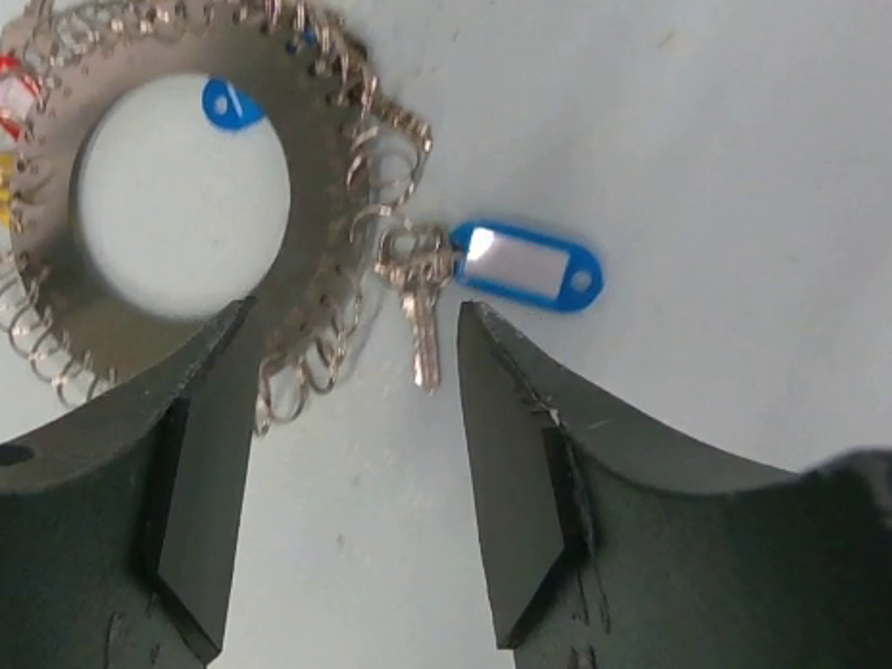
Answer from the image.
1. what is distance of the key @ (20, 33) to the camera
29.3 centimetres
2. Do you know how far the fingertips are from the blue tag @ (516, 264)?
10.0 centimetres
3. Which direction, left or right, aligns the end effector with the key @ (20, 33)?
left
